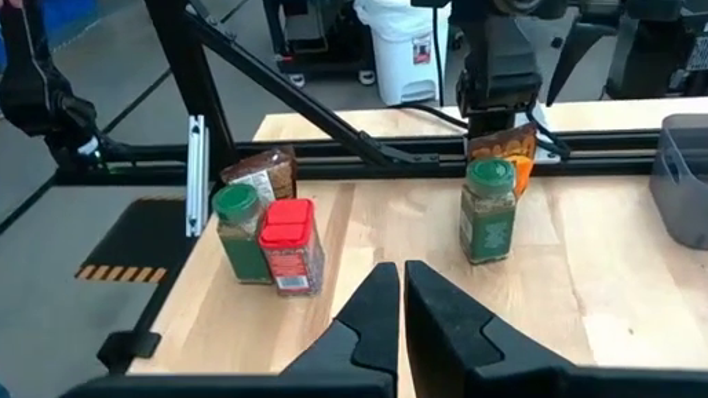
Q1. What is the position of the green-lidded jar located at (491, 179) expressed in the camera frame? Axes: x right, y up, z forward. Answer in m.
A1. (0.124, 0.021, 0.404)

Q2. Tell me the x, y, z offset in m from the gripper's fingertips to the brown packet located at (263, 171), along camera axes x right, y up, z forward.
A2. (-0.103, 0.051, 0.350)

